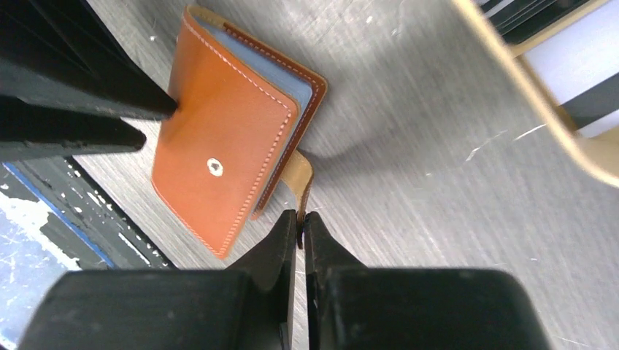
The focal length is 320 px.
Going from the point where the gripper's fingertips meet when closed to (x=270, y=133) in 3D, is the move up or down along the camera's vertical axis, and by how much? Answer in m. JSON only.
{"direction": "up", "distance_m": 0.037}

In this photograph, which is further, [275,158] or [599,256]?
[599,256]

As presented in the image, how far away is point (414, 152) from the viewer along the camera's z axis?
15.5 cm

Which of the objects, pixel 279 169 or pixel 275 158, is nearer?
pixel 275 158

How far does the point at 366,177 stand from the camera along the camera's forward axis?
0.559 ft

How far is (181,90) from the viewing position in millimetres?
145

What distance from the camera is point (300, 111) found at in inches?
4.86

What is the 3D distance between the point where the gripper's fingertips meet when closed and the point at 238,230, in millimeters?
34

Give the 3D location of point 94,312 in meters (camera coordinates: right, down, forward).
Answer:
(-0.021, 0.013, 0.031)

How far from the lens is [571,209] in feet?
0.484

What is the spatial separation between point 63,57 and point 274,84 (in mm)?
75

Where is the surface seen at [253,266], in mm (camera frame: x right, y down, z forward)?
(-13, 23, 82)

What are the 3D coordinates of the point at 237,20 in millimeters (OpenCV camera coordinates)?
(-32, -74, 147)

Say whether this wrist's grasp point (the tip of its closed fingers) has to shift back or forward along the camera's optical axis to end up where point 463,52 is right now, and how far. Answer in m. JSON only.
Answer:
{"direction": "back", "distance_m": 0.021}

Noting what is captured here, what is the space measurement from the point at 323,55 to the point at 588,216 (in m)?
0.145

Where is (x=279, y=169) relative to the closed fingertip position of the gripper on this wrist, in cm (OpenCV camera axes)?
(-1.0, -2.3, 1.6)

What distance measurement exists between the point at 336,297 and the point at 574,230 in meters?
0.175

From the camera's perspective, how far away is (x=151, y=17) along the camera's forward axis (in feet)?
0.520

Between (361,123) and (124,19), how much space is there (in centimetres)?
13.5

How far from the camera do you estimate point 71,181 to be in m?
0.248

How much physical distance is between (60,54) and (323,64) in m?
0.102

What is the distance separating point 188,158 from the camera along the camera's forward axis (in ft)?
0.515

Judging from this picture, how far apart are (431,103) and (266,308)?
0.407 feet

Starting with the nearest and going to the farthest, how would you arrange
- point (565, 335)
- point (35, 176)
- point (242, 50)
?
point (242, 50)
point (565, 335)
point (35, 176)

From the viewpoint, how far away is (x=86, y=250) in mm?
288

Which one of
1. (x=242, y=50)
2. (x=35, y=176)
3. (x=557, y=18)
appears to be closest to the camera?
(x=557, y=18)

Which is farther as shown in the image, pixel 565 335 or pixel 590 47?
pixel 565 335
